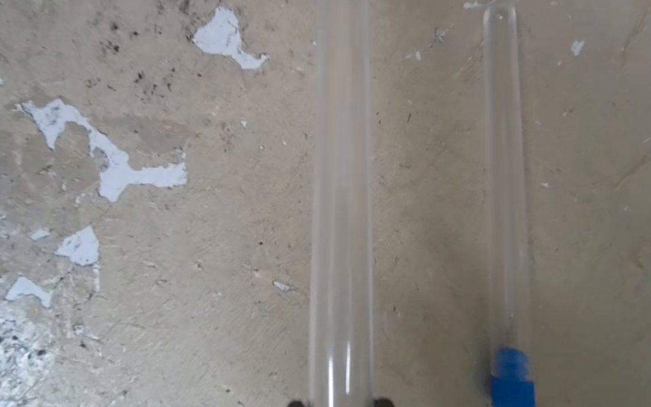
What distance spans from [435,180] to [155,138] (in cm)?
11.8

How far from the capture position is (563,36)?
182 millimetres

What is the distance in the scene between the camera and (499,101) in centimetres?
17.4

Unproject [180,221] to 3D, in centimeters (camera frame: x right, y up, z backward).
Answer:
(-5.7, -0.7, -15.5)

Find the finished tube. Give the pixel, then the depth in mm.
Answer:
[507, 195], 169 mm

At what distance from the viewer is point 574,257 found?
16.8cm

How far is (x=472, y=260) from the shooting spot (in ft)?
0.537

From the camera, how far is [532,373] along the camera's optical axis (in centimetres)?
15.9

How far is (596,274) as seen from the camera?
0.168 m

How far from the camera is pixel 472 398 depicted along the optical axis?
156mm

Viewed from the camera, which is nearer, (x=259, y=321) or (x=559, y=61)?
(x=259, y=321)

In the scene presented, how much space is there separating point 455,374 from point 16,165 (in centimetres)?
19.0

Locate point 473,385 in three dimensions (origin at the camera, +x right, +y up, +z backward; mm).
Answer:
(61, -69, -157)

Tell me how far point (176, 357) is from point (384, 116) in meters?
0.124

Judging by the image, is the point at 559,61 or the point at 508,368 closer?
the point at 508,368

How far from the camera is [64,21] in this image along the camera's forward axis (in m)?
0.162

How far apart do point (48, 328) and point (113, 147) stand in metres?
0.068
